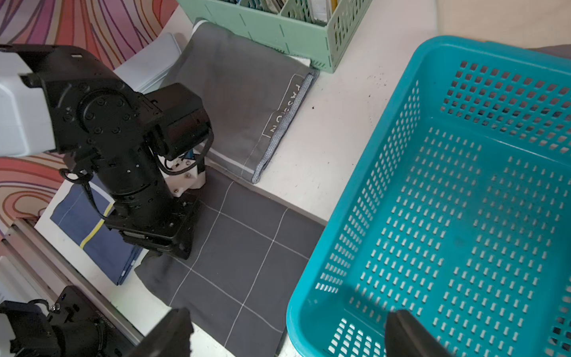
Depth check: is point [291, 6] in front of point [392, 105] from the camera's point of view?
no
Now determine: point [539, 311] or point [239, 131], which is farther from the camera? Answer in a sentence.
My answer is point [239, 131].
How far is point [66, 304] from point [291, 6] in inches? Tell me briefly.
approx 22.5 in
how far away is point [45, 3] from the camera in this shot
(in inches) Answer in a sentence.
The depth is 18.5 in.
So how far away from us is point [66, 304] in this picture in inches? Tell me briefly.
Close to 17.4 in.
